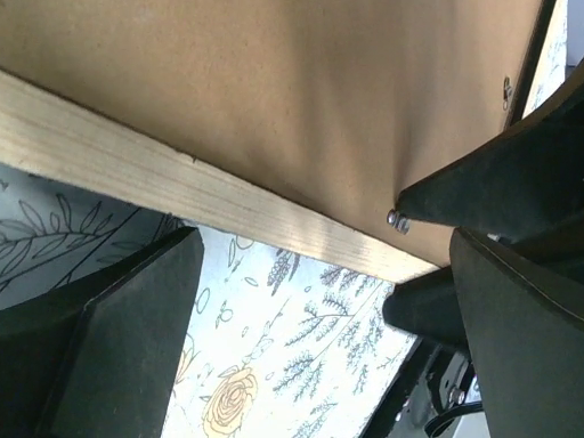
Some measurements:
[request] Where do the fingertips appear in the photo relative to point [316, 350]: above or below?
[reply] Above.
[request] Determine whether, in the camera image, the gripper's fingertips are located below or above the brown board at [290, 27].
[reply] Below.
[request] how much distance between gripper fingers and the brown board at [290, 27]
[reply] About 0.065 m.
